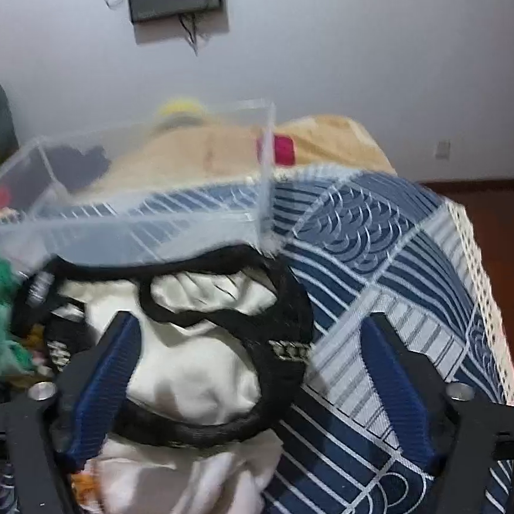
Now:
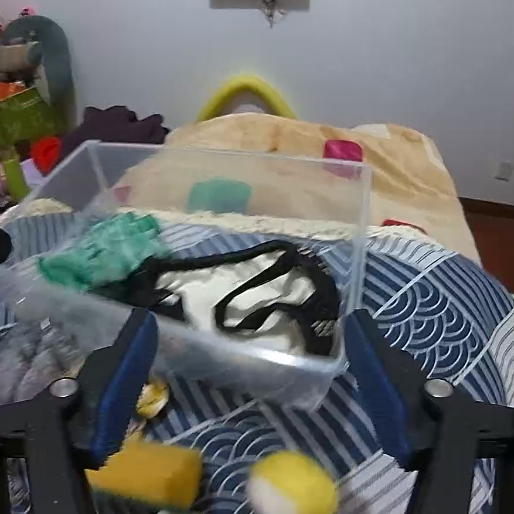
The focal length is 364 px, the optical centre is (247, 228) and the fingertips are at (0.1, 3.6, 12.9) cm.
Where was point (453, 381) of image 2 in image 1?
[391, 254]
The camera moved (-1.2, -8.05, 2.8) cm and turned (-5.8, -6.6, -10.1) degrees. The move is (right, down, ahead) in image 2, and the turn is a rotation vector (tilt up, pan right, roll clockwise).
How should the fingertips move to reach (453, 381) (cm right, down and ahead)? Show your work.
Match in image 1: (391, 254)
Lens distortion: too large to triangulate
Estimated depth ≈ 18.1 cm
Right of the camera ≈ 12.6 cm
Down from the camera ≈ 9.3 cm
Offset = (right, down, depth) - fingertips = (12.6, 9.3, 18.1) - (0.1, 3.6, 12.9) = (12.5, 5.7, 5.2) cm
If I closed now, would that point be between the fingertips? no
